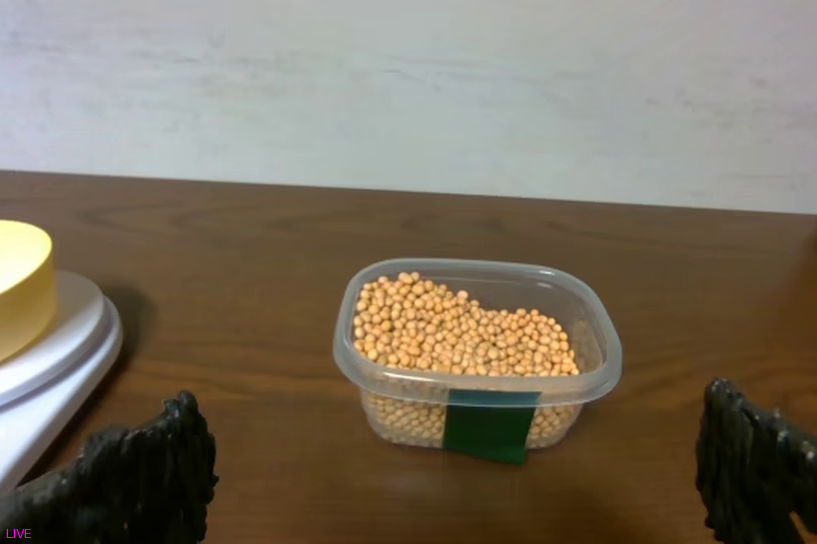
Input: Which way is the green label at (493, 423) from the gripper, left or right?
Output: Right.
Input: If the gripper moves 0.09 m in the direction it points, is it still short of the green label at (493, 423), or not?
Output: yes
